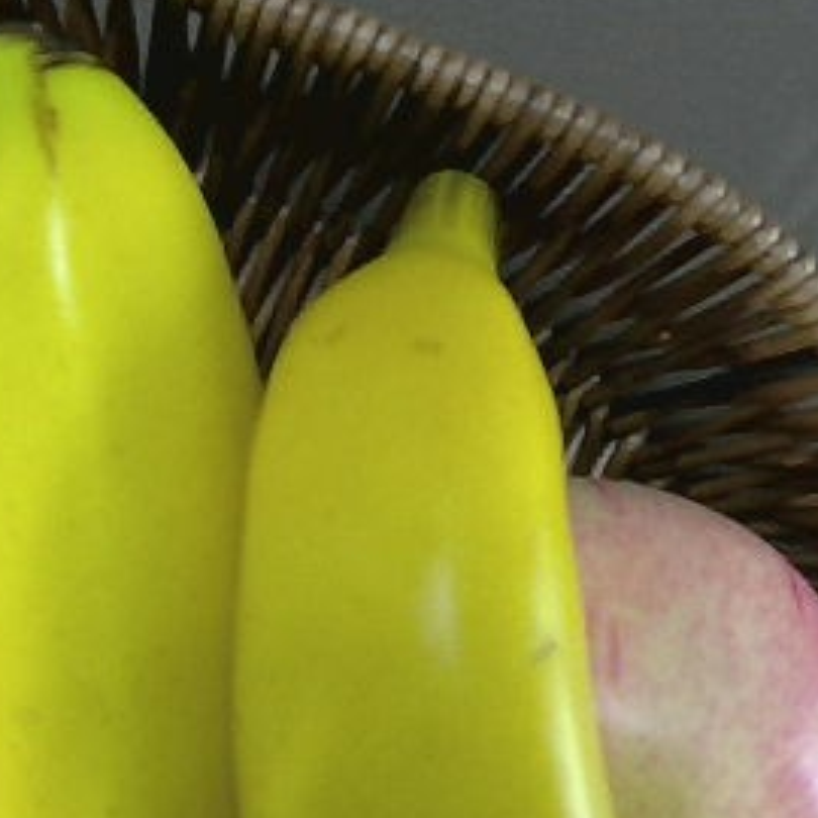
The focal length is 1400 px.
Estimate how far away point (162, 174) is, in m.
0.161
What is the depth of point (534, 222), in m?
0.205
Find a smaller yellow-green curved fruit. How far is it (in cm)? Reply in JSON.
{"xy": [422, 771], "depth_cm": 12.5}
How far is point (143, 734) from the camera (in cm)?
14.0
